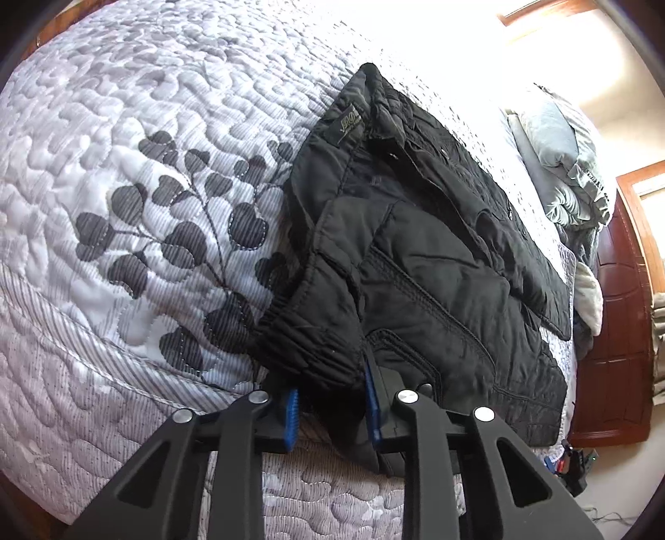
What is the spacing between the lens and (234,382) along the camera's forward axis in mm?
108

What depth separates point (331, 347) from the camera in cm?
9.5

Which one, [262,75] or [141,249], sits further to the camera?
[262,75]

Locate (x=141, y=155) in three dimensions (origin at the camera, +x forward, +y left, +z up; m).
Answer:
(0.093, 0.100, 0.067)

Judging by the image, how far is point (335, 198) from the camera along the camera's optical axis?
137 mm

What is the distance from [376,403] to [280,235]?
0.308 feet

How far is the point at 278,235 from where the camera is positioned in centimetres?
13.0

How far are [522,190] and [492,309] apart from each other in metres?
0.66

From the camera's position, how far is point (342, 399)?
10.3 centimetres

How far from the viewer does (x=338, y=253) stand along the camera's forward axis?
118mm

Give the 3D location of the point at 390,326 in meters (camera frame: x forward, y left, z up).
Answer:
(0.139, -0.033, -0.025)

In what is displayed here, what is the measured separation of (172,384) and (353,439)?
91 mm

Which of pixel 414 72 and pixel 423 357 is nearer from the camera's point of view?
pixel 423 357

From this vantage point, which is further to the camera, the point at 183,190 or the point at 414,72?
the point at 414,72

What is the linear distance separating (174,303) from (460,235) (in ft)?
0.70

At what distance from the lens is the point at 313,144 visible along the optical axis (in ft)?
0.47

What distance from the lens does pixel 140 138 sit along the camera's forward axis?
0.306 ft
